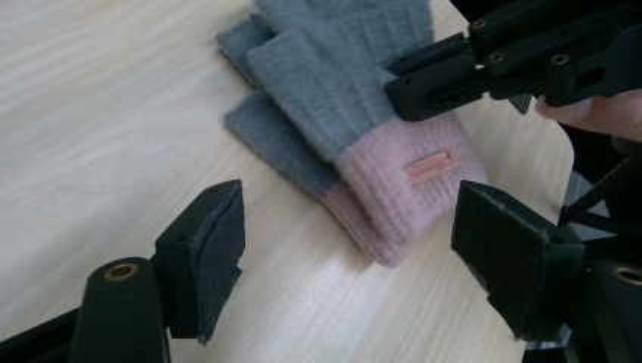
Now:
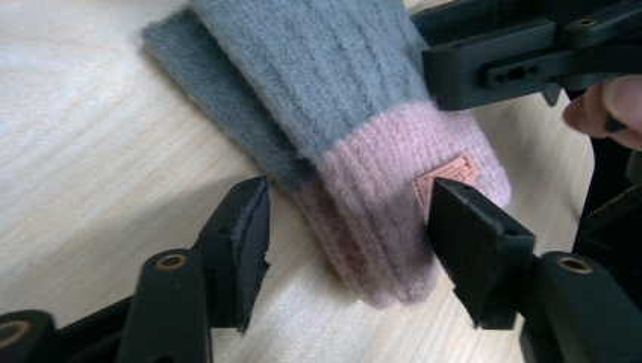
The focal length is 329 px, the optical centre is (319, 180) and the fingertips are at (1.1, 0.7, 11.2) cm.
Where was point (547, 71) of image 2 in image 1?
[474, 93]
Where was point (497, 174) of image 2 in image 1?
[476, 166]
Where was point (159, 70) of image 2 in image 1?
[235, 137]
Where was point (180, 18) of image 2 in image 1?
[246, 105]
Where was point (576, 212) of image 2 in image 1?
[554, 205]
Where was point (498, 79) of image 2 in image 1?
[441, 102]
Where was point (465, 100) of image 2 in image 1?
[421, 116]
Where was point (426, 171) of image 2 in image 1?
[413, 161]
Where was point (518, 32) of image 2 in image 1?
[449, 68]
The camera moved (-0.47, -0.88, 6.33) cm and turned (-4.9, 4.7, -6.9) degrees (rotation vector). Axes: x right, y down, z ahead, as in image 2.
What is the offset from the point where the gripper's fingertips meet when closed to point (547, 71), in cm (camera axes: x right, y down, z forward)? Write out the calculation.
In image 1: (474, 93)
Lens distortion: small
With the camera's turn undone = (474, 93) rotated by (4.9, -4.7, 6.9) degrees = (456, 84)
Disparity in x = 456 - 547 = -91 px
Pixels from centre = 456 - 319 = 137 px
Depth = (focal length * move right - pixels from centre * move ahead) / disparity = (329 * (-0.47) - 137 * 6.33) / (-91) = (-154.63 - 867.21) / (-91) = -1021.84 / (-91) = 11.2 cm
Right of the camera: about 7.9 cm
Down from the camera: about -3.8 cm
From the fingertips = (right, down, depth) - fingertips = (7.9, -3.8, 11.2) - (1.1, 0.7, 11.2) = (6.8, -4.5, 0.0) cm
Between the fingers? no
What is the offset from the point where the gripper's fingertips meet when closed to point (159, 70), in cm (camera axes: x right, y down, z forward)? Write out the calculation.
In image 1: (235, 137)
Lens distortion: small
With the camera's turn undone = (235, 137) rotated by (4.9, -4.7, 6.9) degrees = (212, 95)
Disparity in x = 212 - 159 = 53 px
Pixels from centre = 212 - 319 = -107 px
Depth = (focal length * move right - pixels from centre * move ahead) / disparity = (329 * (-0.47) - (-107) * 6.33) / 53 = (-154.63 - (-677.31)) / 53 = 522.68 / 53 = 9.9 cm
Right of the camera = (x - centre x) * depth / focal length = (159 - 319) * 9.9 / 329 = -4.8 cm
Down from the camera = (y - centre y) * depth / focal length = (70 - 180) * 9.9 / 329 = -3.3 cm
From the fingertips = (right, down, depth) - fingertips = (-4.8, -3.3, 9.9) - (1.1, 0.7, 11.2) = (-5.9, -4.0, -1.3) cm
Between the fingers? no
